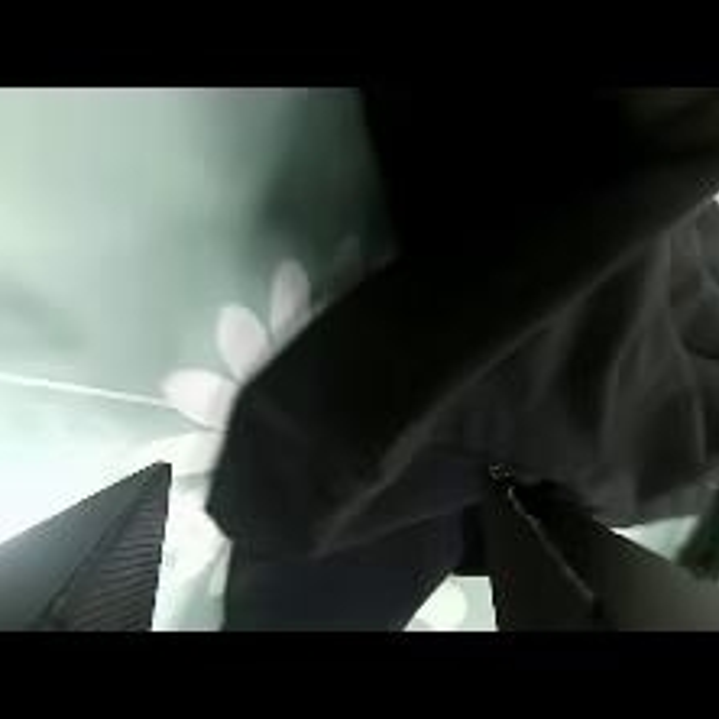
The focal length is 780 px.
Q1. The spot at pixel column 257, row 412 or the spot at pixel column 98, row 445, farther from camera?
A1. the spot at pixel column 257, row 412

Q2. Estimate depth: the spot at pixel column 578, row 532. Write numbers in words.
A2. nine centimetres

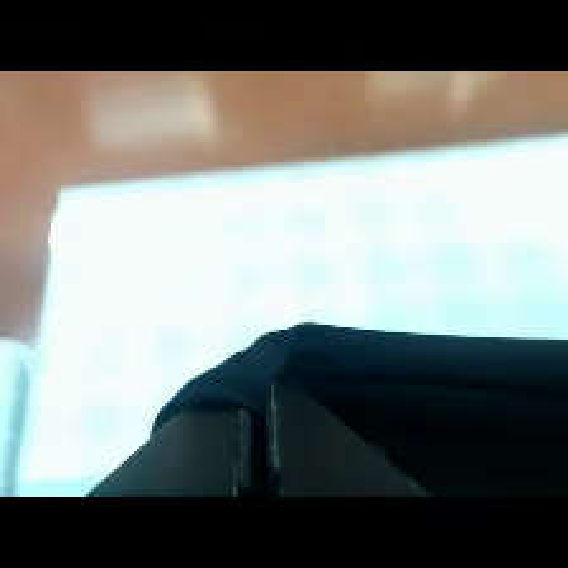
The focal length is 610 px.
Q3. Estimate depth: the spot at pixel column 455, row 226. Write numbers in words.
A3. sixty-seven centimetres

